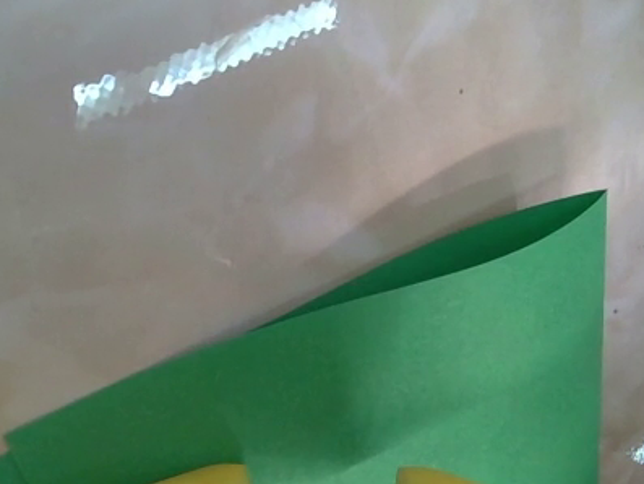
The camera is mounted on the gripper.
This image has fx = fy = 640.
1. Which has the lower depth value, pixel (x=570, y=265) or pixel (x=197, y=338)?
Pixel (x=197, y=338) is nearer.
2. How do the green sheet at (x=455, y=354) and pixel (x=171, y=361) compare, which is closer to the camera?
Pixel (x=171, y=361), it seems.
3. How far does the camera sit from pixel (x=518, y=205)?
About 10.6 cm from the camera.
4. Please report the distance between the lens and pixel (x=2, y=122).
About 6.5 cm.
